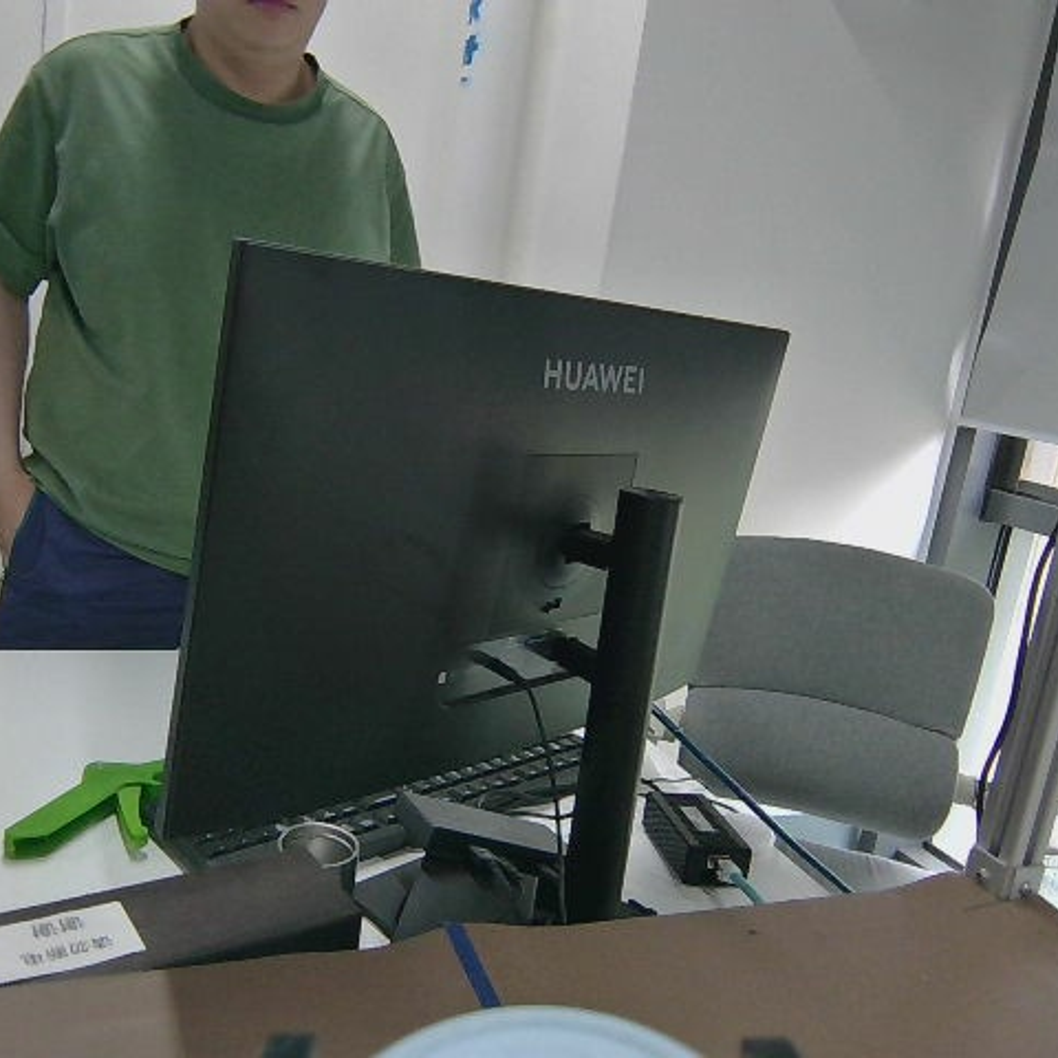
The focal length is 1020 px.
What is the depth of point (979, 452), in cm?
221.2
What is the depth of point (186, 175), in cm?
104.4
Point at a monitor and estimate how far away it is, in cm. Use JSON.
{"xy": [417, 428], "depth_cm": 56.1}
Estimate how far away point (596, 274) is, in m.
1.837
